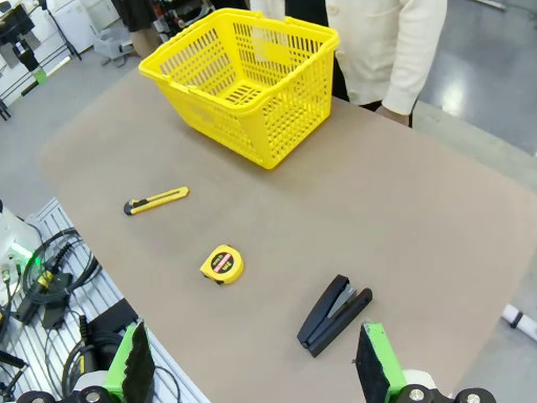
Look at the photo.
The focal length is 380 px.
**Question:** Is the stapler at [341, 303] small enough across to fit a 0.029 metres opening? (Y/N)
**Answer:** N

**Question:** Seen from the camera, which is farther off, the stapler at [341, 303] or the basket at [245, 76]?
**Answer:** the basket

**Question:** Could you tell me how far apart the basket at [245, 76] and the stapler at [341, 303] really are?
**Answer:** 24.1 inches

